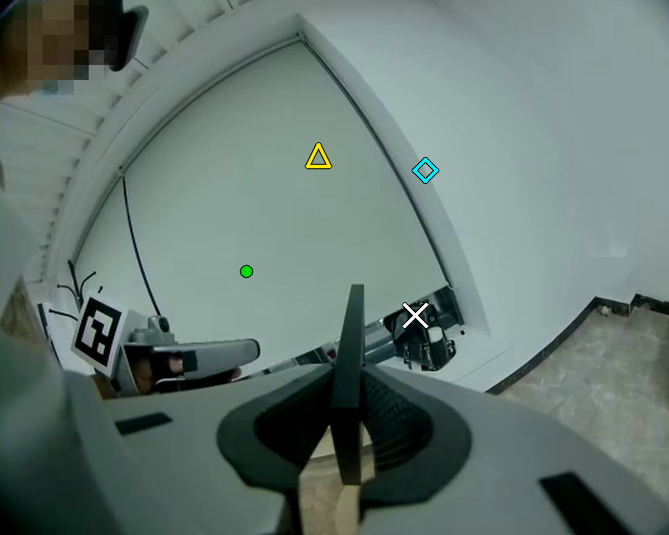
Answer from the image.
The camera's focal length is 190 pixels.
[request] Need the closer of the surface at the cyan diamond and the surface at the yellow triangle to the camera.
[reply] The surface at the cyan diamond.
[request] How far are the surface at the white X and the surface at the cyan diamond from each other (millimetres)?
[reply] 633 mm.
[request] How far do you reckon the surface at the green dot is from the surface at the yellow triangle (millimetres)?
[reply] 694 mm.
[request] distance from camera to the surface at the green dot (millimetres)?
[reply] 945 mm.
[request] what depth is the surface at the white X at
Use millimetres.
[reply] 811 mm.
